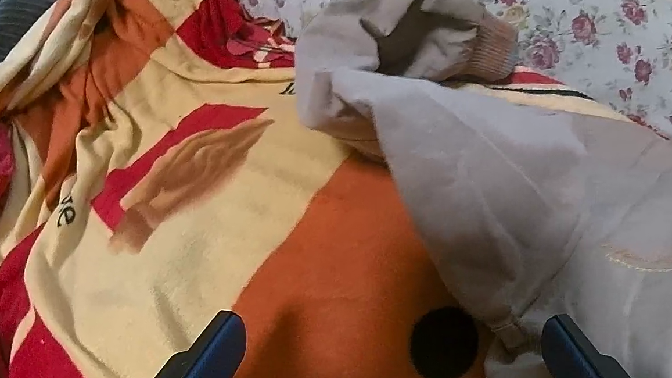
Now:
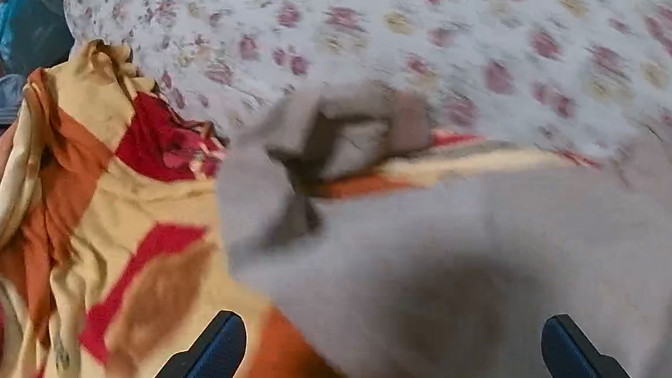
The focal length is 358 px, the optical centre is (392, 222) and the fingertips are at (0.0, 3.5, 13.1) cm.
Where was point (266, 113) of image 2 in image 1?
out of view
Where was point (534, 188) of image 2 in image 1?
[610, 134]
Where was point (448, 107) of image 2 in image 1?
[533, 46]
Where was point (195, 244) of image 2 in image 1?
[246, 123]
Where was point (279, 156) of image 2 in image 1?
[371, 33]
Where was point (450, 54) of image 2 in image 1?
out of view
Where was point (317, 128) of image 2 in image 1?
[408, 20]
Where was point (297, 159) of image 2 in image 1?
[381, 49]
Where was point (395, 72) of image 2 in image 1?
[487, 2]
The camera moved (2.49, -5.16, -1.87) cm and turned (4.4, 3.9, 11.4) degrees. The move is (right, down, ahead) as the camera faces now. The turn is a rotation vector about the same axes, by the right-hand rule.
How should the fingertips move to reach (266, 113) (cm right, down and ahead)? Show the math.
In image 1: out of view, so can't triangulate
Depth by eye: about 22.5 cm
Right of the camera: about -8.6 cm
Down from the camera: about -7.4 cm
From the fingertips = (right, down, depth) - fingertips = (-8.6, -7.4, 22.5) - (0.0, 3.5, 13.1) = (-8.6, -10.9, 9.4) cm
Between the fingers? no
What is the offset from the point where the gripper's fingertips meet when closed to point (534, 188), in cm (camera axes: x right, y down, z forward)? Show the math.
In image 1: (610, 134)
Lens distortion: too large to triangulate
Depth by eye: about 27.3 cm
Right of the camera: about 11.5 cm
Down from the camera: about -2.8 cm
From the fingertips = (right, down, depth) - fingertips = (11.5, -2.8, 27.3) - (0.0, 3.5, 13.1) = (11.5, -6.3, 14.2) cm
Between the fingers? no
